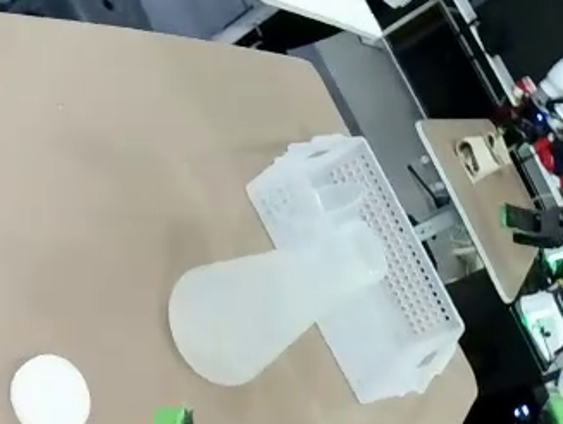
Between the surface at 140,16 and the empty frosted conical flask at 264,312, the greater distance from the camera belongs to the surface at 140,16.
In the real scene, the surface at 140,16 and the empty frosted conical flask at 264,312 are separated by 122.3 cm, point to point.
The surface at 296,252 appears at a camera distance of 44.3 cm.
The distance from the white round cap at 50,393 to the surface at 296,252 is 19.5 cm.
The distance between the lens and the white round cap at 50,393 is 36.2 cm.
